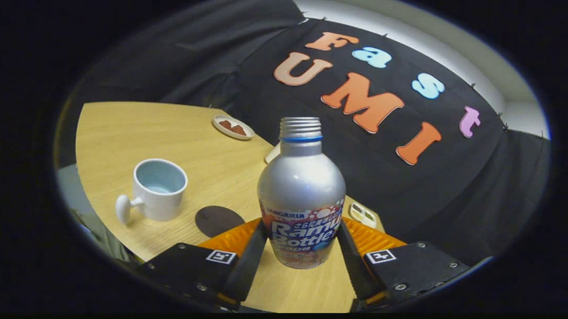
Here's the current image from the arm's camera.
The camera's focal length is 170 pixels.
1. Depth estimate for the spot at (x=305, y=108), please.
0.806 meters
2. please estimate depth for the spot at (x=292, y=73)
0.815 meters
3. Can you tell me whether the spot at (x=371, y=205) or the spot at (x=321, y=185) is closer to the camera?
the spot at (x=321, y=185)
